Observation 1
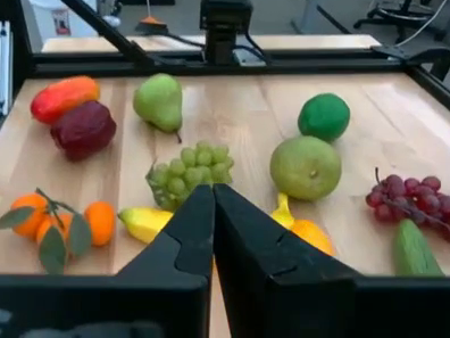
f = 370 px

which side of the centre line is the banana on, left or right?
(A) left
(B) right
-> A
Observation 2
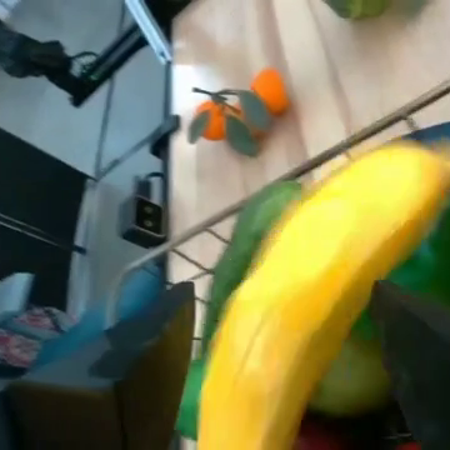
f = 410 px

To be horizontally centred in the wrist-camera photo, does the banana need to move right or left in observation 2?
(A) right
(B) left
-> B
